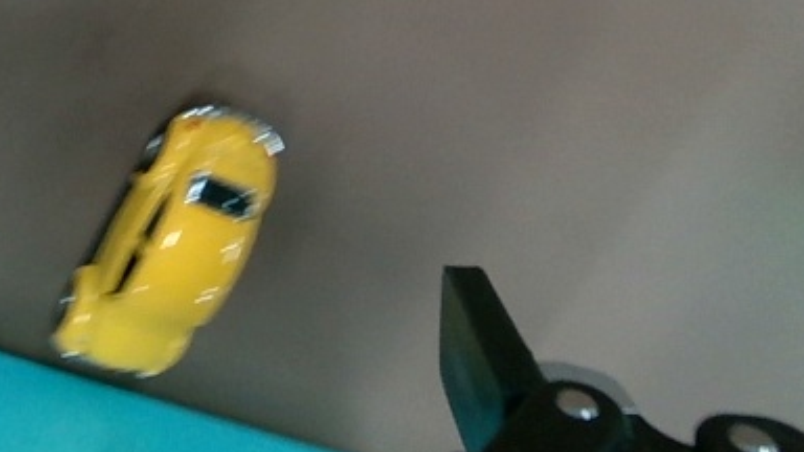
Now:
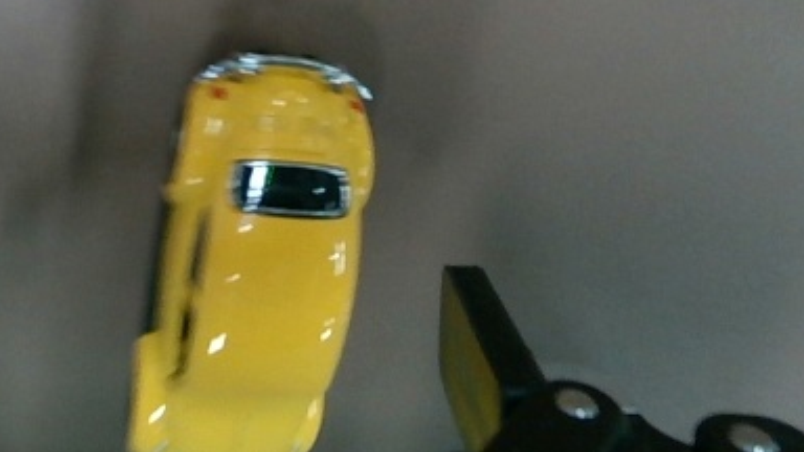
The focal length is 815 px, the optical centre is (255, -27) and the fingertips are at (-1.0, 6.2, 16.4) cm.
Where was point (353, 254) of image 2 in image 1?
[243, 246]
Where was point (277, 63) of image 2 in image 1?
[231, 115]
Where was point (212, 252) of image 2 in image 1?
[166, 222]
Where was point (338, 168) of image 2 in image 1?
[251, 190]
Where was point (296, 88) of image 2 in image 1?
[238, 135]
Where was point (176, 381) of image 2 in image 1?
[112, 297]
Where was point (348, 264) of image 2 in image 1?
[239, 251]
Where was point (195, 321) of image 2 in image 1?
[140, 262]
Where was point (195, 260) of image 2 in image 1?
[152, 224]
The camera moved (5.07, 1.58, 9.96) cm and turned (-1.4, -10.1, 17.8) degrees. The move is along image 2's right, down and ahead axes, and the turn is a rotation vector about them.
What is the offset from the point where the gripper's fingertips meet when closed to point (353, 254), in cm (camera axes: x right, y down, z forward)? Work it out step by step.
Match in image 1: (243, 246)
Lens distortion: small
With the camera's turn undone = (243, 246) rotated by (1.4, 10.1, -17.8) degrees = (468, 198)
Parallax in x = 468 - 353 = 115 px
Pixels from centre = 468 - 255 = 213 px
Depth = (focal length × move right - pixels from centre × move ahead) / parallax = (815 × 5.07 - 213 × 9.96) / 115 = (4132.05 - 2121.48) / 115 = 2010.57 / 115 = 17.5 cm
Right of the camera = (x - centre x) × depth / focal length = (353 - 255) × 17.5 / 815 = 2.1 cm
Down from the camera = (y - centre y) × depth / focal length = (254 - (-27)) × 17.5 / 815 = 6.0 cm
From the fingertips = (right, down, depth) - fingertips = (2.1, 6.0, 17.5) - (-1.0, 6.2, 16.4) = (3.1, -0.2, 1.1) cm
Between the fingers? maybe
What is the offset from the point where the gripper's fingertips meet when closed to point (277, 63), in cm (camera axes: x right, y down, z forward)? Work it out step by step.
Match in image 1: (231, 115)
Lens distortion: small
With the camera's turn undone = (231, 115) rotated by (1.4, 10.1, -17.8) degrees = (415, 75)
Parallax in x = 415 - 277 = 138 px
Pixels from centre = 415 - 255 = 160 px
Depth = (focal length × move right - pixels from centre × move ahead) / parallax = (815 × 5.07 - 160 × 9.96) / 138 = (4132.05 - 1593.6) / 138 = 2538.45 / 138 = 18.4 cm
Right of the camera = (x - centre x) × depth / focal length = (277 - 255) × 18.4 / 815 = 0.5 cm
Down from the camera = (y - centre y) × depth / focal length = (63 - (-27)) × 18.4 / 815 = 2.0 cm
From the fingertips = (right, down, depth) - fingertips = (0.5, 2.0, 18.4) - (-1.0, 6.2, 16.4) = (1.5, -4.2, 2.0) cm
Between the fingers? no
